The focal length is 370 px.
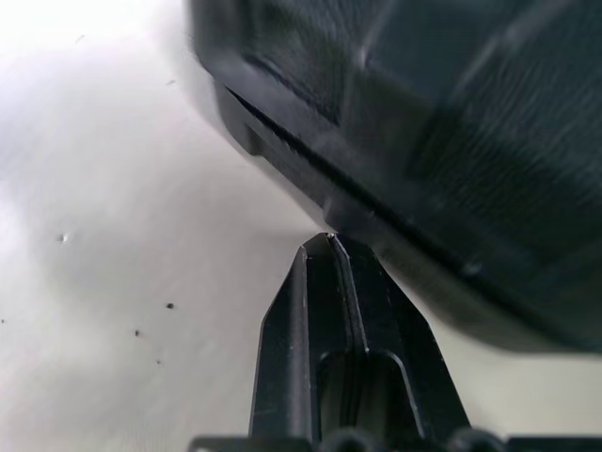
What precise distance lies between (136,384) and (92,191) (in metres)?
0.053

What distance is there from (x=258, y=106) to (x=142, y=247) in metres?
0.048

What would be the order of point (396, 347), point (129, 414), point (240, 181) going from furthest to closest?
point (240, 181), point (129, 414), point (396, 347)

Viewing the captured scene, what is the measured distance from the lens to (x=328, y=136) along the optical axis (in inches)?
2.95

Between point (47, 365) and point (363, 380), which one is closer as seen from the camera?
point (363, 380)

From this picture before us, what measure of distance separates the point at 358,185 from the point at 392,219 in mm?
10

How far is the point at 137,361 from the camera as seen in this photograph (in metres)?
0.087

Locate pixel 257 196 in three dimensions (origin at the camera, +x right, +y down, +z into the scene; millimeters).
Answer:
(-13, -9, 107)

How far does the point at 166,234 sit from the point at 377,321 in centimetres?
6.3

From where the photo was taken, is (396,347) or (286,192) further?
(286,192)

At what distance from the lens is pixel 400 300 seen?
69 mm

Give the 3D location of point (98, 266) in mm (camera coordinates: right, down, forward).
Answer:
(-52, 10, 94)

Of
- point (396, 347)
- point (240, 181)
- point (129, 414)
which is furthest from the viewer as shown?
point (240, 181)

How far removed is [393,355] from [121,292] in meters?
0.069

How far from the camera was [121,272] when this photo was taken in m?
0.094

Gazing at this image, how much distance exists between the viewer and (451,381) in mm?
58

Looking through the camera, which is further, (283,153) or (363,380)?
(283,153)

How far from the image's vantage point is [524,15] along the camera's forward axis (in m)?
0.061

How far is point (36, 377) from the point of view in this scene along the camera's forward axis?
0.083 metres

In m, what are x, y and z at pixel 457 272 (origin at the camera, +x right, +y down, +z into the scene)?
(0.032, 0.009, 0.076)

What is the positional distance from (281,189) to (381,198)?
0.128ft

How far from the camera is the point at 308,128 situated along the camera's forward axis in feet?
0.256

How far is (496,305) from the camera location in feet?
0.248
